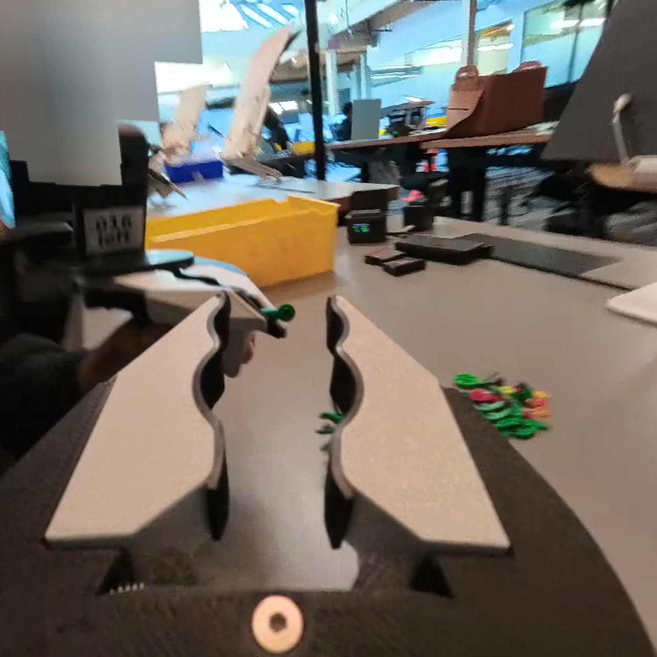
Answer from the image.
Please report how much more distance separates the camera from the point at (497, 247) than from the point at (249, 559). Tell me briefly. By about 503 mm.
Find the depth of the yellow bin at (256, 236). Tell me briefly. Approximately 593 mm.
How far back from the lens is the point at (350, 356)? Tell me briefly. 103 mm, roughly.
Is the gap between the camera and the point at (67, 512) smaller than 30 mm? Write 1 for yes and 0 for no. 0
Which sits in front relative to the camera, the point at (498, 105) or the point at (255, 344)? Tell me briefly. The point at (255, 344).
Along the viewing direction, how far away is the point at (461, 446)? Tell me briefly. Around 81 mm.
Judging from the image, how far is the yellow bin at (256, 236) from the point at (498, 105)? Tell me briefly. About 2150 mm, straight-line.
